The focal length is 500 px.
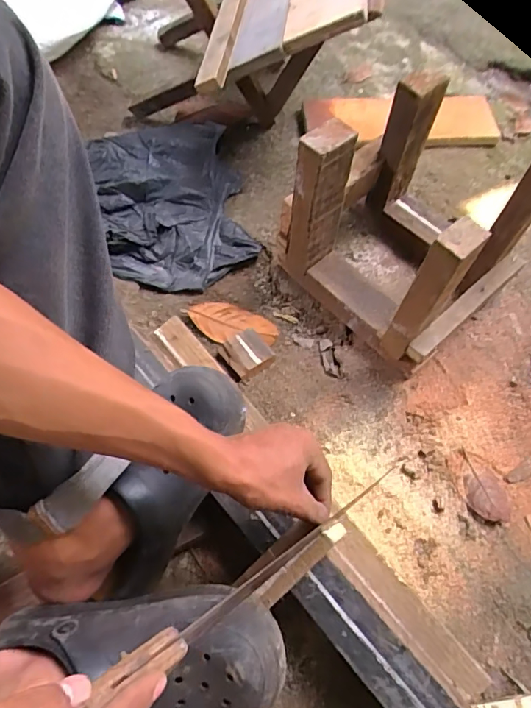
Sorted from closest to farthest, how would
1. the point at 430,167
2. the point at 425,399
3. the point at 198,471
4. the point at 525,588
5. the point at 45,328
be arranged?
the point at 45,328 → the point at 198,471 → the point at 525,588 → the point at 425,399 → the point at 430,167

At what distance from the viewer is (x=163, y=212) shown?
0.80 metres

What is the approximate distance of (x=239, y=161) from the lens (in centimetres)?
89.1

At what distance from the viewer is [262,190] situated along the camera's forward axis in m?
0.87

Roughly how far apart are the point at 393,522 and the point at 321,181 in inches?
16.55

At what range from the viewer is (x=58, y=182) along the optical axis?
342 millimetres

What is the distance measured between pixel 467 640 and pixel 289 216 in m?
0.56

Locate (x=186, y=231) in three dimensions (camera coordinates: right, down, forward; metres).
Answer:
(-0.127, -0.196, 0.806)

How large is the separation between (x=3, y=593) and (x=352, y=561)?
1.286ft

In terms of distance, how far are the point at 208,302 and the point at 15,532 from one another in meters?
0.43

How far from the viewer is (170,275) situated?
0.79 m

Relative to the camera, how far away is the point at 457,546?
0.61 metres

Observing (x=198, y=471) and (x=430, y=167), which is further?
(x=430, y=167)

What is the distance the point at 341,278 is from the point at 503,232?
0.722 ft

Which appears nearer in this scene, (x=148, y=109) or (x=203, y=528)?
(x=203, y=528)

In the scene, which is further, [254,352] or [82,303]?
[254,352]

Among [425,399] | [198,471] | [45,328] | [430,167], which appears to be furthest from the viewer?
[430,167]

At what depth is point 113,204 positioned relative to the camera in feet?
2.69

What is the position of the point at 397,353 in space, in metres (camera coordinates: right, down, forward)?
(0.178, 0.000, 0.679)

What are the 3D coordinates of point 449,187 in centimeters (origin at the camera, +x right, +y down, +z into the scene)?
(32.6, -29.5, 89.1)

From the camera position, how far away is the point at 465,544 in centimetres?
60.9

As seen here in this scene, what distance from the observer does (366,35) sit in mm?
1119

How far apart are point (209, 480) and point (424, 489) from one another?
37.0 cm
